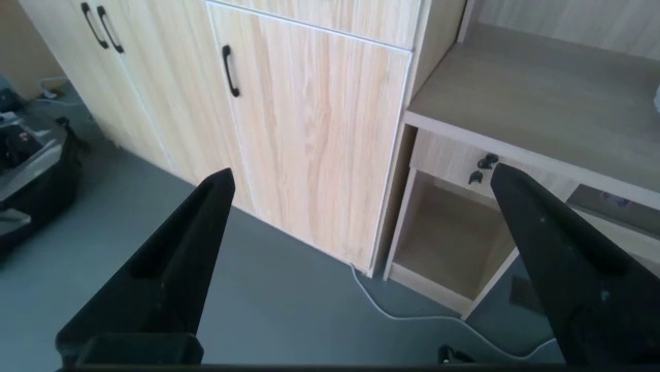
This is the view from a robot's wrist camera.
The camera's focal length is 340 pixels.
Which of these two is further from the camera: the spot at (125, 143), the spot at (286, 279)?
The spot at (125, 143)
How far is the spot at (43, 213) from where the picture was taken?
Approx. 115.1 centimeters
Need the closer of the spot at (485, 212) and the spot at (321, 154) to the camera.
The spot at (321, 154)
